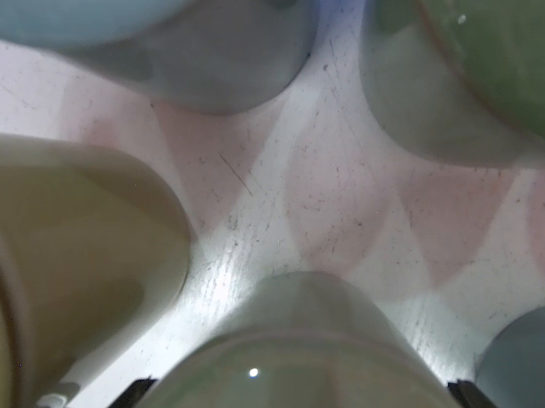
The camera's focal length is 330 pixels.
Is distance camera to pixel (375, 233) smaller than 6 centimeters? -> No
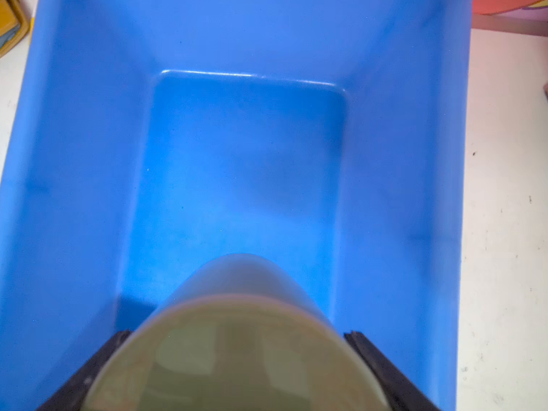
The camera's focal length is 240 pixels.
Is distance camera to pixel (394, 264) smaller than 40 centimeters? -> Yes
